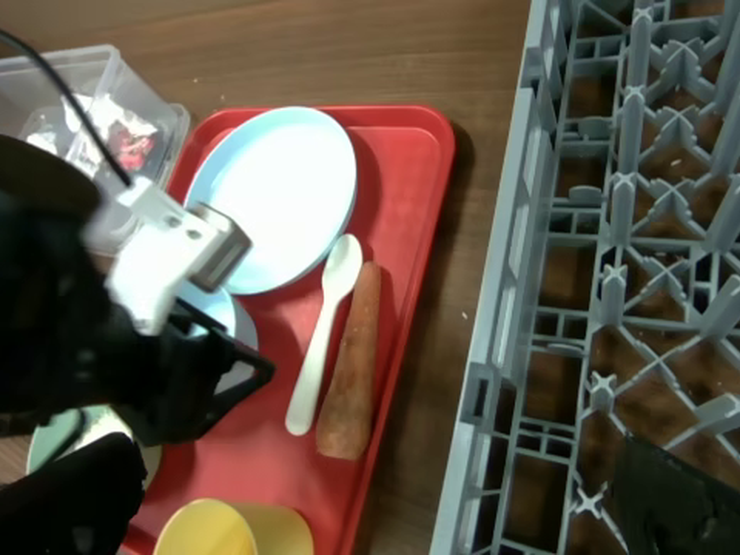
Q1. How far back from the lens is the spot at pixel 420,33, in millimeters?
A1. roughly 469 mm

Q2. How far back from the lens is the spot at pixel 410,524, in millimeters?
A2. roughly 326 mm

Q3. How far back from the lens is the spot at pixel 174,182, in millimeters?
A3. roughly 521 mm

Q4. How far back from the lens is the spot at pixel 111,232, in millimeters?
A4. roughly 538 mm

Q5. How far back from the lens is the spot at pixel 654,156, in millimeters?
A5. roughly 327 mm

